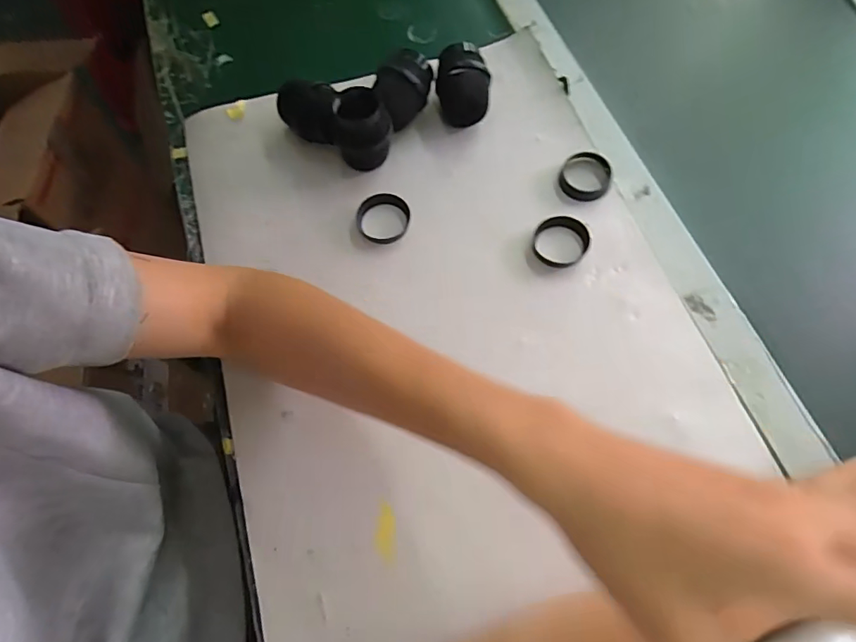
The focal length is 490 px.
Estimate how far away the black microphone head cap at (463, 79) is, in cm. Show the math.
Edges: (463, 41), (463, 128)
Real size: about 7.7 cm
Apparent size = 128 - 41 = 87 px
Depth = focal length * real size / apparent size = 490 * 7.7 / 87 = 43.4 cm
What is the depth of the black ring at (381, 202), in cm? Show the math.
Edges: (355, 218), (410, 218)
Real size: about 4.5 cm
Apparent size = 410 - 355 = 55 px
Depth = focal length * real size / apparent size = 490 * 4.5 / 55 = 40.1 cm
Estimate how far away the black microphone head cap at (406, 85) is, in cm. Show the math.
Edges: (403, 48), (403, 129)
Real size: about 7.1 cm
Apparent size = 129 - 48 = 81 px
Depth = focal length * real size / apparent size = 490 * 7.1 / 81 = 43.0 cm
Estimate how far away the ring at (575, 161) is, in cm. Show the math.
Edges: (557, 176), (611, 176)
Real size: about 4.5 cm
Apparent size = 611 - 557 = 54 px
Depth = focal length * real size / apparent size = 490 * 4.5 / 54 = 40.8 cm
